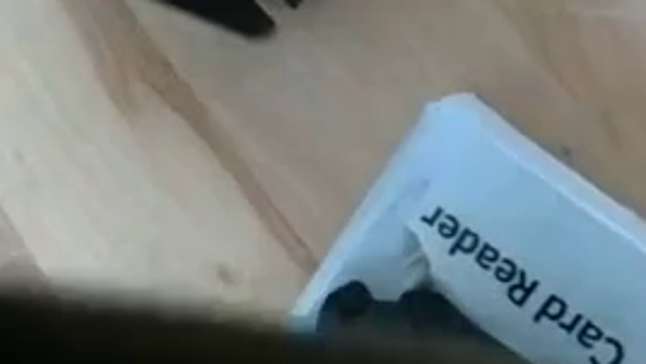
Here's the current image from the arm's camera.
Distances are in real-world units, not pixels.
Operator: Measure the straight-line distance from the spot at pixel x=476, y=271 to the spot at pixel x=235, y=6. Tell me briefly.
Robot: Close to 1.7 inches.
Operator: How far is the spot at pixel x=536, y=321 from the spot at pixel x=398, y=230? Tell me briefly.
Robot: Just about 0.7 inches.
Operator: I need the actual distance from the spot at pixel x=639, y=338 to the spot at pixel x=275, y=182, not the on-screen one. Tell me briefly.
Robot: Just about 1.9 inches.
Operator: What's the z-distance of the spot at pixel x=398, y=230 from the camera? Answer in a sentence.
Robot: The depth is 3.6 inches.
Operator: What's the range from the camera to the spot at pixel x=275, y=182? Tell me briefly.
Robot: Approximately 4.1 inches.
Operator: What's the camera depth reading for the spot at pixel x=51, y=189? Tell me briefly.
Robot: Looks like 4.5 inches.
